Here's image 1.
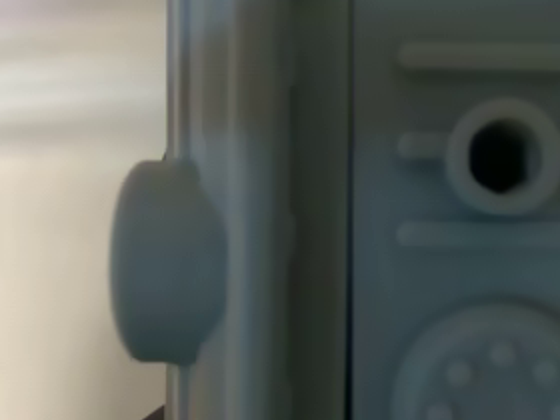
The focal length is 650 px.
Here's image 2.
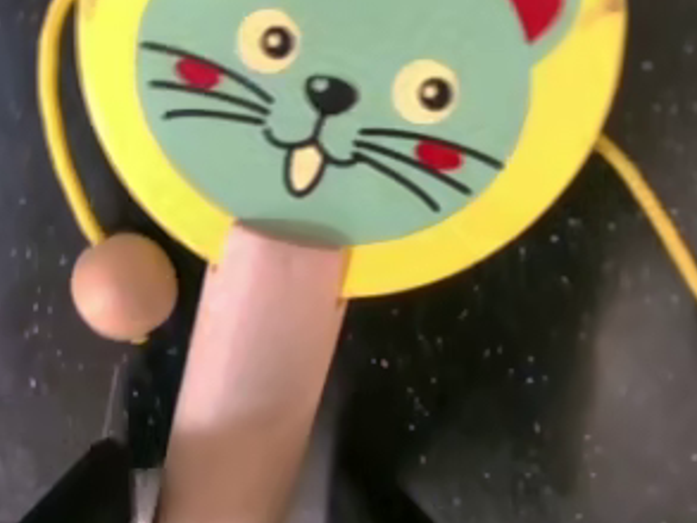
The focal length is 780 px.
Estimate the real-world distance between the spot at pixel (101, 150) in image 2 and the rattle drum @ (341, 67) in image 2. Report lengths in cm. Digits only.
3.0

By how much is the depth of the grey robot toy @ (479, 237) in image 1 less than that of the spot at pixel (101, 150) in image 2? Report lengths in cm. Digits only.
3.0

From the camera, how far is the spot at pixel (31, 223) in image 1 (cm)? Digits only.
14.2

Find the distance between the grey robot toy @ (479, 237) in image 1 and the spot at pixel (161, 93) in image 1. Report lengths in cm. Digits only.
10.5

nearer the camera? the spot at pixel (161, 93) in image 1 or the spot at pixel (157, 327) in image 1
spot at pixel (157, 327) in image 1

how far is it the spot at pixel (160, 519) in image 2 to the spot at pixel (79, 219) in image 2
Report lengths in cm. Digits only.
3.6

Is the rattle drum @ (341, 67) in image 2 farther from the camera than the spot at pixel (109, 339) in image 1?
no

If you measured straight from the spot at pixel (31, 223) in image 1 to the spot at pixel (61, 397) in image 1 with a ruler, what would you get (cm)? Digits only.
3.7

